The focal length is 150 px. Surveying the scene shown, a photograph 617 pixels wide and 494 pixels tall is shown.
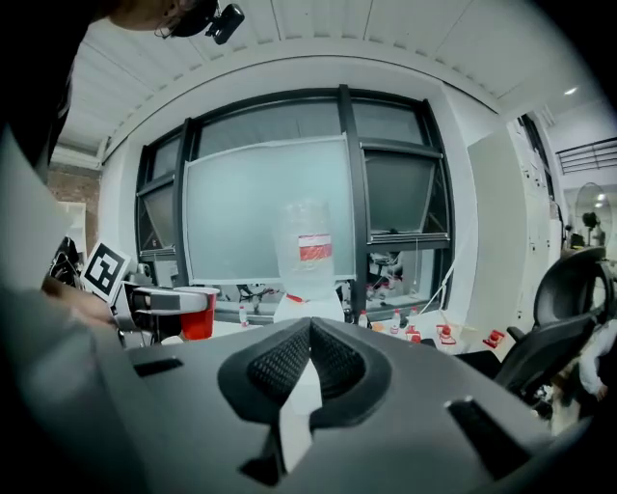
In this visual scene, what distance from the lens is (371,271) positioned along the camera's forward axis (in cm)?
147.0

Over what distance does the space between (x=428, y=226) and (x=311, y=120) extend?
1.583m

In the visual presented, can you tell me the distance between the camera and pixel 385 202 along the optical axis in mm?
1209

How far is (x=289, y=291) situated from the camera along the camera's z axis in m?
0.647

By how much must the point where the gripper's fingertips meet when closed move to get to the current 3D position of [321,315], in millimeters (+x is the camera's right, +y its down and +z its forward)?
(47, 233, 456)

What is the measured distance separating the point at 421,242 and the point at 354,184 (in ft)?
2.500

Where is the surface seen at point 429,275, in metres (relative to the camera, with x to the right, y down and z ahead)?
(1.293, 0.332, 1.328)

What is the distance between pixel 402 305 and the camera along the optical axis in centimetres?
128.7

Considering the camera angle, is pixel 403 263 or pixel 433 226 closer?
pixel 433 226

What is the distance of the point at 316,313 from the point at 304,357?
524 mm

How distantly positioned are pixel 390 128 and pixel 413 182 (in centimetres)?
61.5

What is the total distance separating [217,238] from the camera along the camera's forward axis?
1222 mm

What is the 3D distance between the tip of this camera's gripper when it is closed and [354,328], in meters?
0.040

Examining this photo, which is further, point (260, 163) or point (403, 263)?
point (403, 263)

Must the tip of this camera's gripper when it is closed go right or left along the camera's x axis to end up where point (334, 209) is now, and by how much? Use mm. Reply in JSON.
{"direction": "right", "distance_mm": 189}

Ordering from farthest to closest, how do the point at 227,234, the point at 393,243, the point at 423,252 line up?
the point at 423,252, the point at 227,234, the point at 393,243

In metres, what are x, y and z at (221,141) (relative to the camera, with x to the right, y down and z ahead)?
(-0.955, -1.098, 1.195)

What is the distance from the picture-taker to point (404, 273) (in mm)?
1467

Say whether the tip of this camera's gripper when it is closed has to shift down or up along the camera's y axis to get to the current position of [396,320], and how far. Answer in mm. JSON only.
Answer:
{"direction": "down", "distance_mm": 511}

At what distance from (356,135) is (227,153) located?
118.8 cm

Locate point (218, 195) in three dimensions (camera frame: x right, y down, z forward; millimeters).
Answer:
(-872, -467, 1185)

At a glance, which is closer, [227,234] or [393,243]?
[393,243]

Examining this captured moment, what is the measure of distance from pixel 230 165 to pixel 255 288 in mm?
1218

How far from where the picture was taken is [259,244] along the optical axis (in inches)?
47.69

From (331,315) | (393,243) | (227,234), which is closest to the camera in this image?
(331,315)

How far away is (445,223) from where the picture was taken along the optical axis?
1.066 meters

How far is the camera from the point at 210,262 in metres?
1.248
